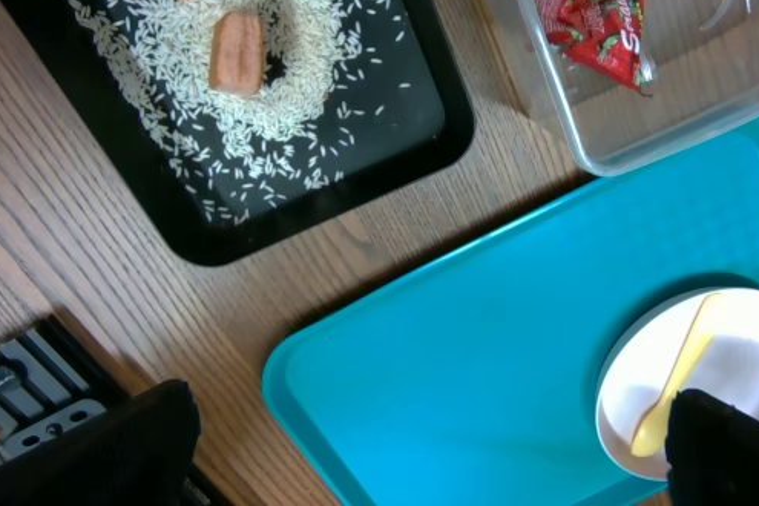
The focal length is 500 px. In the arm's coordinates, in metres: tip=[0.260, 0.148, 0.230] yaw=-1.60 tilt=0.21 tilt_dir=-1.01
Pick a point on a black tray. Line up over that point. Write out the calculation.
Black tray: pixel (393, 158)
Where the gripper would land: (369, 161)
Offset right in the image ≈ 0.015 m
Offset up in the image ≈ 0.001 m
Image right, in the arm's axes = (cos(yaw), sin(yaw)) = (cos(-1.60), sin(-1.60)) = (-0.029, -1.000)
Image up, in the arm's axes = (-sin(yaw), cos(yaw)) = (1.000, -0.029)
Move = offset right * image right + offset up * image up = 0.015 * (-0.029, -1.000) + 0.001 * (1.000, -0.029) = (0.001, -0.015) m
Goal = tip + move = (0.260, 0.148) + (0.001, -0.015) = (0.261, 0.133) m
Length of the move = sqrt(0.001^2 + (-0.015)^2) = 0.015 m
Lined up to begin with (within 0.02 m)? 0.015 < 0.02, so yes
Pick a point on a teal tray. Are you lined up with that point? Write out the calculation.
Teal tray: pixel (430, 390)
Where the gripper would land: (369, 161)
Offset right in the image ≈ 0.040 m
Offset up in the image ≈ -0.179 m
Image right, in the arm's axes = (cos(yaw), sin(yaw)) = (cos(-1.60), sin(-1.60)) = (-0.029, -1.000)
Image up, in the arm's axes = (-sin(yaw), cos(yaw)) = (1.000, -0.029)
Move = offset right * image right + offset up * image up = 0.040 * (-0.029, -1.000) + (-0.179) * (1.000, -0.029) = (-0.180, -0.035) m
Goal = tip + move = (0.260, 0.148) + (-0.180, -0.035) = (0.080, 0.113) m
Length of the move = sqrt((-0.180)^2 + (-0.035)^2) = 0.183 m
Lined up (within 0.02 m)? 0.183 >= 0.02, so no
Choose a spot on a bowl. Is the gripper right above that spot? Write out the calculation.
Bowl: pixel (750, 370)
Where the gripper would land: (369, 161)
Offset right in the image ≈ 0.317 m
Offset up in the image ≈ -0.187 m
Image right, in the arm's axes = (cos(yaw), sin(yaw)) = (cos(-1.60), sin(-1.60)) = (-0.029, -1.000)
Image up, in the arm's axes = (-sin(yaw), cos(yaw)) = (1.000, -0.029)
Move = offset right * image right + offset up * image up = 0.317 * (-0.029, -1.000) + (-0.187) * (1.000, -0.029) = (-0.196, -0.312) m
Goal = tip + move = (0.260, 0.148) + (-0.196, -0.312) = (0.064, -0.164) m
Length of the move = sqrt((-0.196)^2 + (-0.312)^2) = 0.368 m
Lined up (within 0.02 m)? 0.368 >= 0.02, so no
